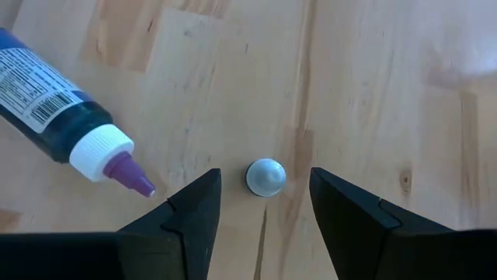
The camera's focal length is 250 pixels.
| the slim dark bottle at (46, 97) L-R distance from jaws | 10.4 cm left. |
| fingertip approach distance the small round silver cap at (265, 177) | 2.9 cm. |
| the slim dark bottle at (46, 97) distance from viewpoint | 11.7 cm. |
